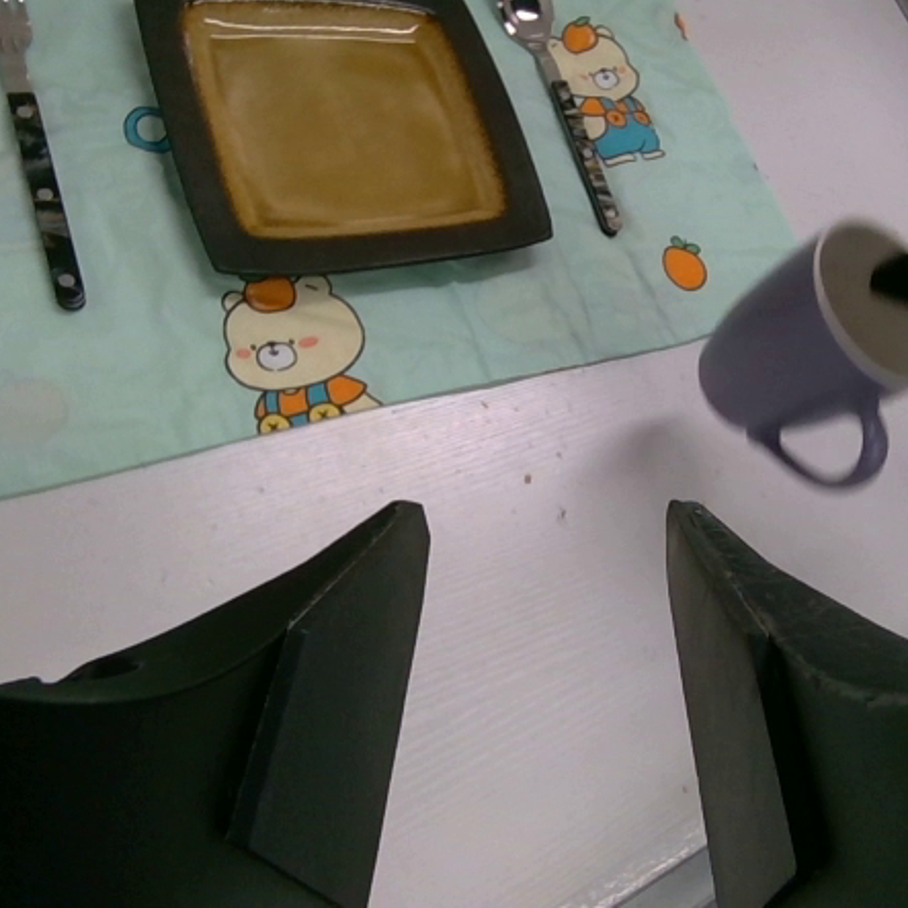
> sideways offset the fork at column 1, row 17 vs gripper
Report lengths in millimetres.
left 285 mm
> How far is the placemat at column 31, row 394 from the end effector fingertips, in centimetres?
about 31.0 cm
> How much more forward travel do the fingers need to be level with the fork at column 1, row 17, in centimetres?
about 33.7 cm
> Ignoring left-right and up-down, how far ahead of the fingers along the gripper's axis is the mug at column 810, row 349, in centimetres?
about 16.4 cm
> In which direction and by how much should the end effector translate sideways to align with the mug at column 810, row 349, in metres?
right 0.109 m
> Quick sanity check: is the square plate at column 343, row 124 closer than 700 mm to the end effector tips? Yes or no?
yes
